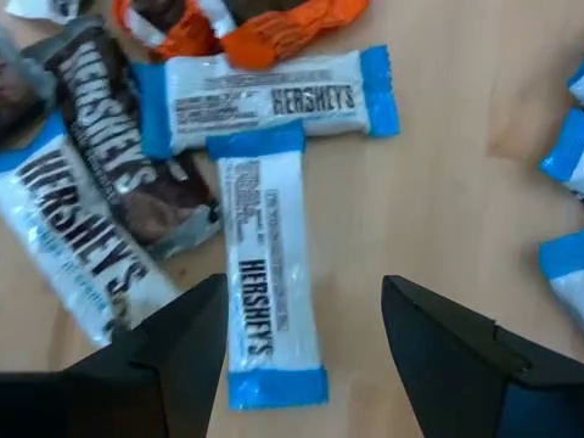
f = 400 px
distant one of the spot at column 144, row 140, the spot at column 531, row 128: spot at column 531, row 128
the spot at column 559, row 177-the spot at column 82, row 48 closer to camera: spot at column 82, row 48
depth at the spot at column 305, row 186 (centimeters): 15
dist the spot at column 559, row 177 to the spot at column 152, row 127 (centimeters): 15
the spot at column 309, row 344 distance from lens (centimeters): 13
